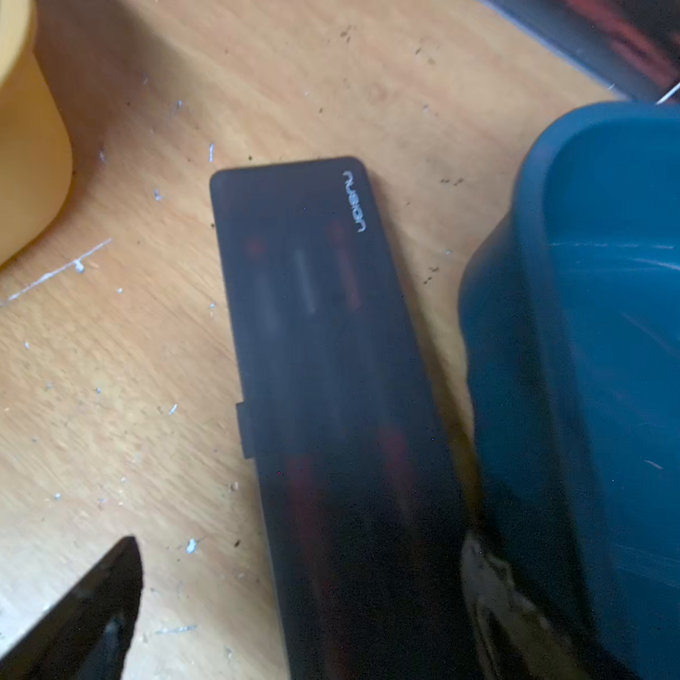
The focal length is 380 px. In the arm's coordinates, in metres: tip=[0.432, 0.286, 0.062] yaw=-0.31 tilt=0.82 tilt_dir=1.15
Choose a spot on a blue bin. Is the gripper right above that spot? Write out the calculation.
Blue bin: at (655, 294)
Going straight down, the gripper lands at: (294, 540)
Error right in the image: about 0.176 m
Error up in the image: about 0.099 m
Image right, in the arm's axes = (cos(yaw), sin(yaw)) = (cos(-0.31), sin(-0.31)) = (0.952, -0.305)
Image up, in the arm's axes = (-sin(yaw), cos(yaw)) = (0.305, 0.952)
Move = error right * image right + error up * image up = 0.176 * (0.952, -0.305) + 0.099 * (0.305, 0.952) = (0.198, 0.041) m
New position = tip + move = (0.432, 0.286) + (0.198, 0.041) = (0.630, 0.327) m
Length of the move = sqrt(0.198^2 + 0.041^2) = 0.202 m
Lined up (within 0.02 m)? 0.202 >= 0.02, so no
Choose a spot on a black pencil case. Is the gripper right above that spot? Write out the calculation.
Black pencil case: at (330, 353)
Going straight down, the gripper lands at: (294, 540)
Error right in the image: about 0.013 m
Error up in the image: about 0.060 m
Image right, in the arm's axes = (cos(yaw), sin(yaw)) = (cos(-0.31), sin(-0.31)) = (0.952, -0.305)
Image up, in the arm's axes = (-sin(yaw), cos(yaw)) = (0.305, 0.952)
Move = error right * image right + error up * image up = 0.013 * (0.952, -0.305) + 0.060 * (0.305, 0.952) = (0.031, 0.053) m
New position = tip + move = (0.432, 0.286) + (0.031, 0.053) = (0.463, 0.339) m
Length of the move = sqrt(0.031^2 + 0.053^2) = 0.061 m
Lined up (within 0.02 m)? 0.061 >= 0.02, so no
